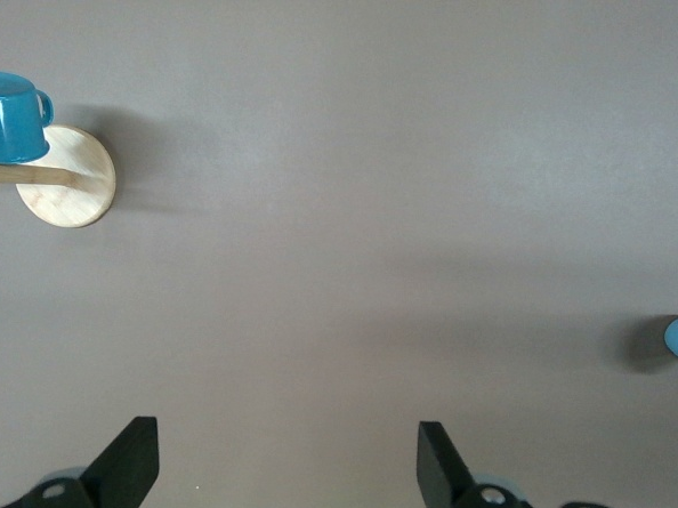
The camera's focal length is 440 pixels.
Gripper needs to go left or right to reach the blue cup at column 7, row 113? Easy: left.
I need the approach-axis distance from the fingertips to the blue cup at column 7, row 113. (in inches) Close to 10.9 inches.
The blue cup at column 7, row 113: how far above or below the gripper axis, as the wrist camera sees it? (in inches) Jog 7.8 inches up.
